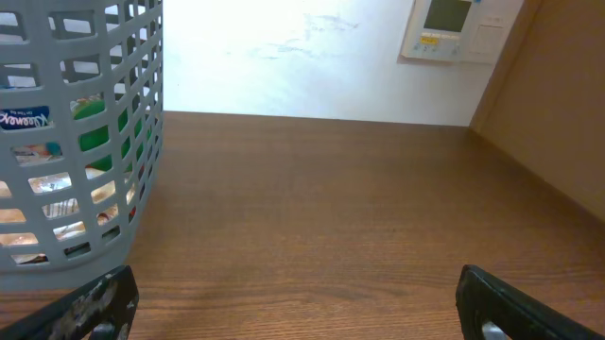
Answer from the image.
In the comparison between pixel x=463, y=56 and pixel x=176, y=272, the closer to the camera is pixel x=176, y=272.
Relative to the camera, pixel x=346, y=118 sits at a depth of 66 cm.
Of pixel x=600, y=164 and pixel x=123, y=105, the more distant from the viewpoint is pixel x=600, y=164.
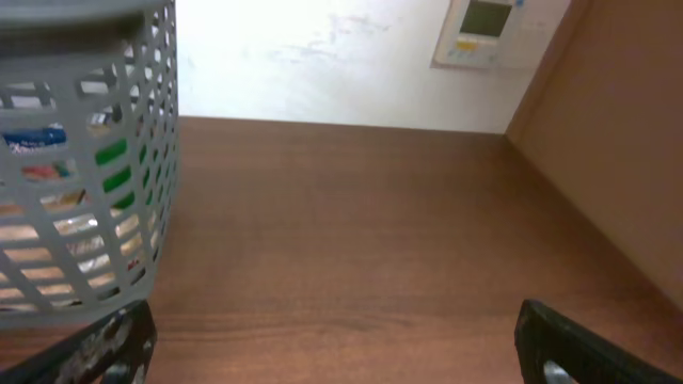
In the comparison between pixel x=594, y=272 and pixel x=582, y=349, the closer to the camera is pixel x=582, y=349.
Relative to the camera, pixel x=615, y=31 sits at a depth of 55 cm.
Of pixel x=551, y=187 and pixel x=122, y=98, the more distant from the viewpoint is pixel x=551, y=187.
